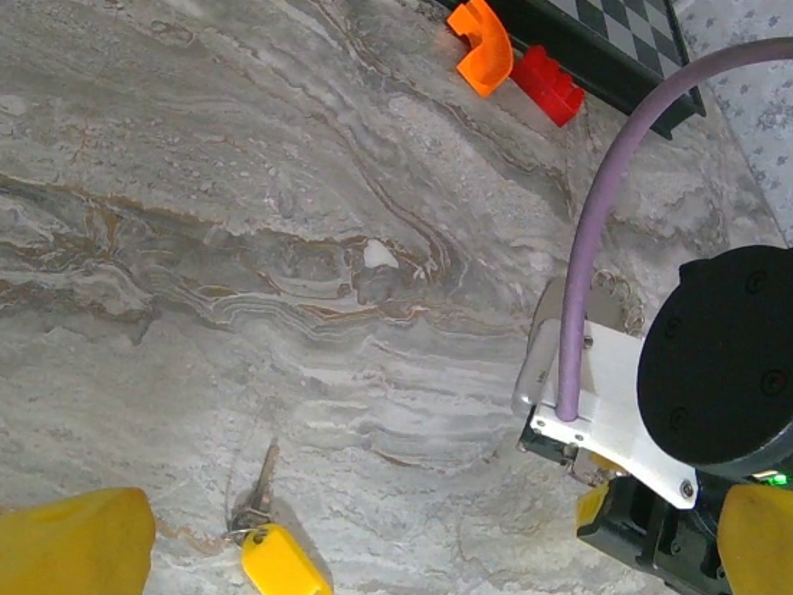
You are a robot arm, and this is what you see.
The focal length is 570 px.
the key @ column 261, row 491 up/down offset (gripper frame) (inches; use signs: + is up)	-3.9
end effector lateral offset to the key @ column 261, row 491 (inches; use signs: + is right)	-2.8
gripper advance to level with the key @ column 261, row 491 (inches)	4.3
